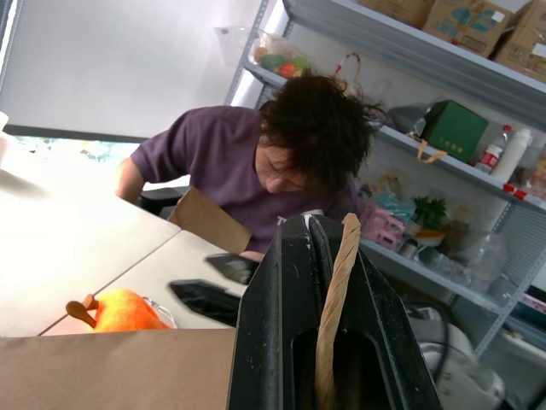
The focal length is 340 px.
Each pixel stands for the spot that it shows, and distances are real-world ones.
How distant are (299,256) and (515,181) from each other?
1740mm

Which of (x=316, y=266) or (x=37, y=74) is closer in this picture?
(x=316, y=266)

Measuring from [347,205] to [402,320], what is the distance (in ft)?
2.626

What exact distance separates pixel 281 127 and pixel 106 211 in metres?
0.336

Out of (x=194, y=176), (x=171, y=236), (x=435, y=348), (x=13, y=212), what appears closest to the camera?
(x=435, y=348)

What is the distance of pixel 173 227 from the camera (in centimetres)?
65.5

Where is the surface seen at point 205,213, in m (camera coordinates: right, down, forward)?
(-0.167, 0.022, 0.822)

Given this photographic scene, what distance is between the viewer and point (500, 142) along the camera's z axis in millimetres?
1386

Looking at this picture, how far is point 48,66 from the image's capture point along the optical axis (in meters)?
0.854

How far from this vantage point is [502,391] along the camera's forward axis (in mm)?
259

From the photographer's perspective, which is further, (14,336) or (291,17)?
(291,17)

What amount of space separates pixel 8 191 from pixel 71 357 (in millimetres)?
383

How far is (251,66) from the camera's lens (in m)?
1.463

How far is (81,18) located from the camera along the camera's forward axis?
2.909 feet

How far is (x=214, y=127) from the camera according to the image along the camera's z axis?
2.609ft

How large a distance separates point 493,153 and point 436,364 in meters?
1.417

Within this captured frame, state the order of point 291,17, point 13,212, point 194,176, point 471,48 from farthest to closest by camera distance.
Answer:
point 291,17
point 471,48
point 194,176
point 13,212

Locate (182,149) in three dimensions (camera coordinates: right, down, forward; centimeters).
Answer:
(-22.2, -13.7, 82.4)

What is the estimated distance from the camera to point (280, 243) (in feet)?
0.259

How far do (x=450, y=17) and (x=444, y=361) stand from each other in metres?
1.458

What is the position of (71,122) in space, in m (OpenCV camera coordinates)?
(-0.597, -0.243, 0.983)

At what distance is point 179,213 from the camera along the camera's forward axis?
0.798m

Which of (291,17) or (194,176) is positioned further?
(291,17)
